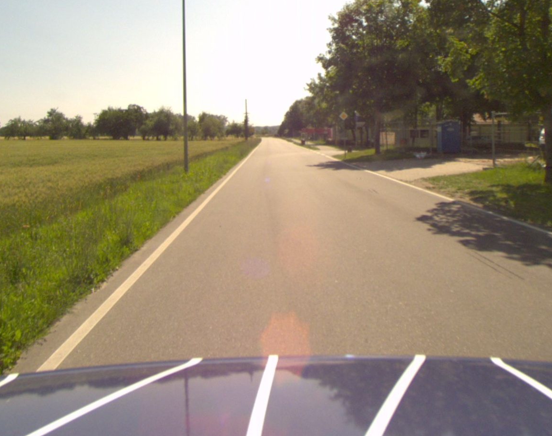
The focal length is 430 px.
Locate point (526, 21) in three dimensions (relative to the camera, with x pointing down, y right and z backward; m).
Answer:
(-4.84, 6.23, -10.09)

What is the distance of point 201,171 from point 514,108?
1095cm

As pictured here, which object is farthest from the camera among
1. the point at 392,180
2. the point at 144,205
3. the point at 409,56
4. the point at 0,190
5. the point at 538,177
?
the point at 409,56

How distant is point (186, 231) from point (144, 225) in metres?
0.75

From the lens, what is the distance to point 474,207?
10.4 metres

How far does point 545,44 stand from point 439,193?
4.70 meters

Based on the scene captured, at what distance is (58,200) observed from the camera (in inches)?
362

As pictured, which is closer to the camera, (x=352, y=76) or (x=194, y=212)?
(x=194, y=212)

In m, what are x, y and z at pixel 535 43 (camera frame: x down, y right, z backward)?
(-4.21, 6.31, -9.96)

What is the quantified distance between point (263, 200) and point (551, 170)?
714 cm

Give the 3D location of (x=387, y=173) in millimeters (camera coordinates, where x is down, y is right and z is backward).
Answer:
(-1865, 4616, -17823)

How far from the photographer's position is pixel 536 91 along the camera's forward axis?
9751mm

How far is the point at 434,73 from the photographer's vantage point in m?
25.9

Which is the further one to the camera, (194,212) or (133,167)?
(133,167)

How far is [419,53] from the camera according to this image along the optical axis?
2785 cm

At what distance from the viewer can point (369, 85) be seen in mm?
24798

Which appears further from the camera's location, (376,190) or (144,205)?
(376,190)

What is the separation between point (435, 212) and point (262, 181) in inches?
292

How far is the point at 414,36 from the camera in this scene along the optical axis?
23.1m

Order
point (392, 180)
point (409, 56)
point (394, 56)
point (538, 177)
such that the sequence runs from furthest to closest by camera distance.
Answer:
point (409, 56), point (394, 56), point (392, 180), point (538, 177)

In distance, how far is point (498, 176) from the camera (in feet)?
43.5

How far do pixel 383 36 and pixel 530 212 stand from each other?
2200 cm

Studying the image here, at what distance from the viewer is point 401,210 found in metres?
9.73
